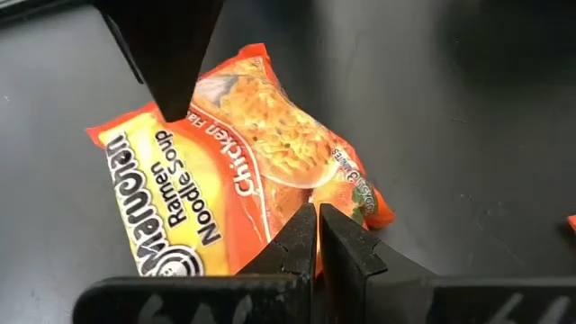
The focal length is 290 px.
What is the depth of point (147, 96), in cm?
22.1
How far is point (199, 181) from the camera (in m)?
0.139
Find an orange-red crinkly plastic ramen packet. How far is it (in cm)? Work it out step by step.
Pixel: (217, 172)
Opposite edges: (120, 207), (330, 131)
Apparent size = √((330 − 120)² + (207 − 131)²) = 223 px
Physical size ≈ 10.9 cm
Distance = focal length × physical size / apparent size = 290 × 10.9 / 223 = 14.2 cm
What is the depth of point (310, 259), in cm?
6.5
